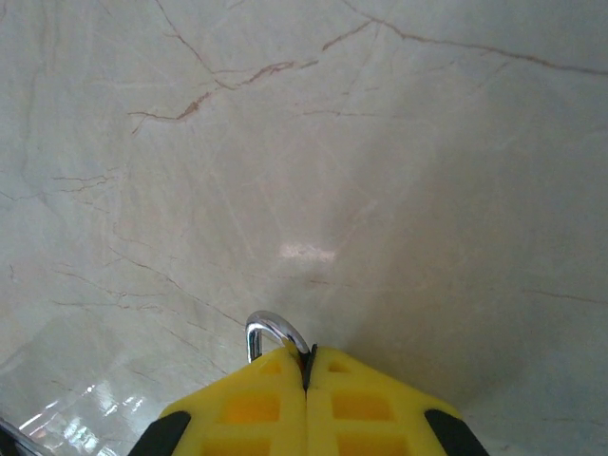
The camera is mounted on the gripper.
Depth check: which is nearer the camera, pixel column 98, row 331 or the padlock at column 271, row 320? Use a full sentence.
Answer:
Out of pixel column 98, row 331 and the padlock at column 271, row 320, closest to the camera is the padlock at column 271, row 320.
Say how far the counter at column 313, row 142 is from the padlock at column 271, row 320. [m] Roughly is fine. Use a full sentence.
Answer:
Between the counter at column 313, row 142 and the padlock at column 271, row 320, the distance is 0.05 metres.
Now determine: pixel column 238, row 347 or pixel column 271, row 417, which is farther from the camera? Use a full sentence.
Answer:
Between pixel column 238, row 347 and pixel column 271, row 417, the object deeper in the scene is pixel column 238, row 347.
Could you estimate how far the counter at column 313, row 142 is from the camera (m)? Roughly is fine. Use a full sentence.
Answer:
The camera is separated from the counter at column 313, row 142 by 0.08 metres.
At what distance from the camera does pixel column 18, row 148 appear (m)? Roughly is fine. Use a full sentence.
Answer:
Pixel column 18, row 148 is at a depth of 0.13 metres.
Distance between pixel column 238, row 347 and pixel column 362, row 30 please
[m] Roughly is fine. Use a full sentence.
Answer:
A straight line from pixel column 238, row 347 to pixel column 362, row 30 would be 0.09 metres long.
